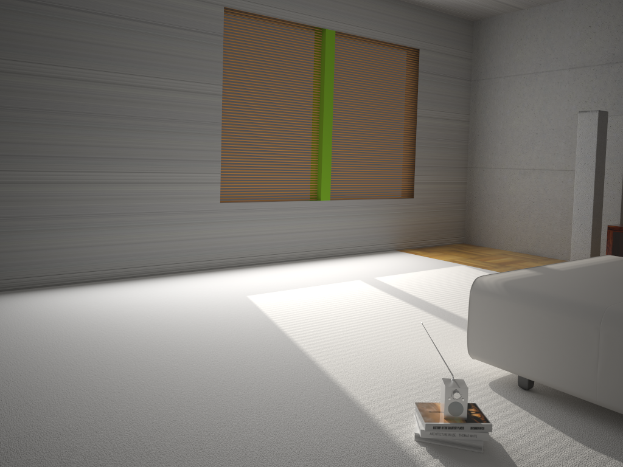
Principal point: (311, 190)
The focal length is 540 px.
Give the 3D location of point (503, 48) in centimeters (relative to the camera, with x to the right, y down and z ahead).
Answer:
(256, -189, 717)

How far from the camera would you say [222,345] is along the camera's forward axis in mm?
3185

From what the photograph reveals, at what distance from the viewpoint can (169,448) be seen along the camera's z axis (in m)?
2.04

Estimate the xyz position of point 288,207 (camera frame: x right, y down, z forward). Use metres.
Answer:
(-0.25, 0.19, 5.87)

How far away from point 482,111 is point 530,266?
240 centimetres

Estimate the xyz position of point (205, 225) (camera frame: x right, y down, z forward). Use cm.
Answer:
(-104, 34, 530)

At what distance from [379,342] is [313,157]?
323 centimetres

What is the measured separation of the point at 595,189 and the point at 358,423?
411 centimetres

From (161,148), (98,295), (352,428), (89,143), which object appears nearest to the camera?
(352,428)

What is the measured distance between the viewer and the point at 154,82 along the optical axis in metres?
4.91

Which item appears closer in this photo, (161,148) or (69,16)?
(69,16)

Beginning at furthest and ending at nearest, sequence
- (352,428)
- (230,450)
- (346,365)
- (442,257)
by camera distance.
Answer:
(442,257) → (346,365) → (352,428) → (230,450)

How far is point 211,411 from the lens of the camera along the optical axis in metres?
2.35

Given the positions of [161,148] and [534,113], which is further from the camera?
[534,113]

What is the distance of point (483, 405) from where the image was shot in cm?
249

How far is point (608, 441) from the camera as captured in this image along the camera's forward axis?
2.19 metres

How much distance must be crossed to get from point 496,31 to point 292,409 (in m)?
6.33

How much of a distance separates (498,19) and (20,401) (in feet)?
22.8

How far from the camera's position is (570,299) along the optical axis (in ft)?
8.02

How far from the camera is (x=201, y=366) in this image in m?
2.85

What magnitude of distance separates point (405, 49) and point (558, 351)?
5.34 metres

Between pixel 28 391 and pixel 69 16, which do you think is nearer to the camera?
pixel 28 391

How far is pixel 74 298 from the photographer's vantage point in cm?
413
